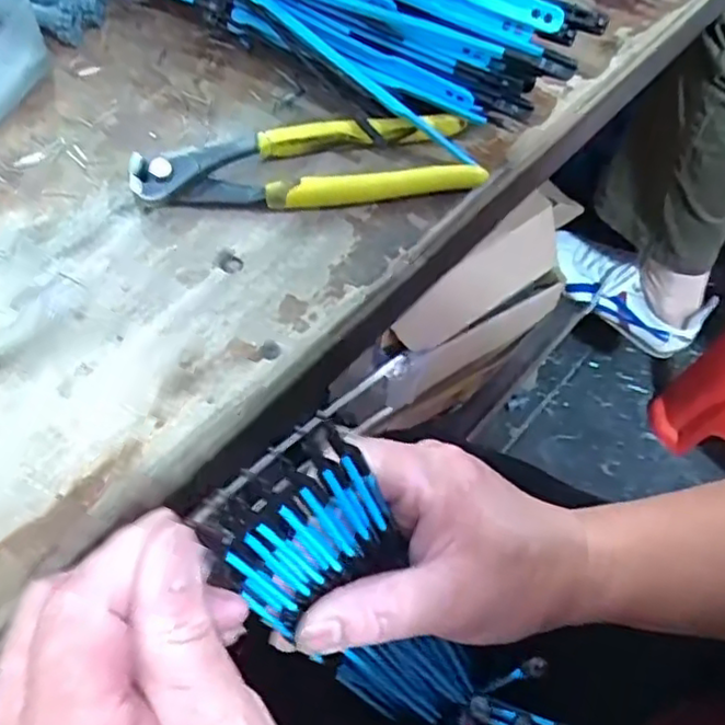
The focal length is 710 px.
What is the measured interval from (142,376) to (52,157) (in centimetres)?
13.9

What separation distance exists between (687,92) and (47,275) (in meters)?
0.636

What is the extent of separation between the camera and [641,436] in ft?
3.729

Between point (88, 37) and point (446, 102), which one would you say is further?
point (88, 37)

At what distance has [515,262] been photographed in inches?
37.79

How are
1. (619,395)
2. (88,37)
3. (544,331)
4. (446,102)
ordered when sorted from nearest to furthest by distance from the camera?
(446,102) → (88,37) → (544,331) → (619,395)

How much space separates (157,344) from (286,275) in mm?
64

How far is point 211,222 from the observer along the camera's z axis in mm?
337

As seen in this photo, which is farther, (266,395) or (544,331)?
(544,331)

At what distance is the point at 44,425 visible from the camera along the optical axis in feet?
0.923

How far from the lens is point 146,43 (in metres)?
0.404

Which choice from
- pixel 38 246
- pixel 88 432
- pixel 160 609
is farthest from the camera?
pixel 38 246

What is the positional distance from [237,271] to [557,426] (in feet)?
3.009

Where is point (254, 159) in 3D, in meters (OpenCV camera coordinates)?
(-0.052, -0.099, 0.346)

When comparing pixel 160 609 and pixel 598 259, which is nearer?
pixel 160 609

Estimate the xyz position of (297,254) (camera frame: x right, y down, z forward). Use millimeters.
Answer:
(-30, -50, 328)

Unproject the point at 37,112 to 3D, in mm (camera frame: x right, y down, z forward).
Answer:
(-170, -131, 373)

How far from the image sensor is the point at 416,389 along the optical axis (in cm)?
95.6

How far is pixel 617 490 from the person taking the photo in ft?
3.659

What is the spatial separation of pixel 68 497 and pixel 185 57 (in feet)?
0.848

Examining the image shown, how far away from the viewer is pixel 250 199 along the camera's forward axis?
33.8 centimetres

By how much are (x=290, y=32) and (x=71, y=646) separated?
304 millimetres

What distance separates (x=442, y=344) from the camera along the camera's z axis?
0.952 m
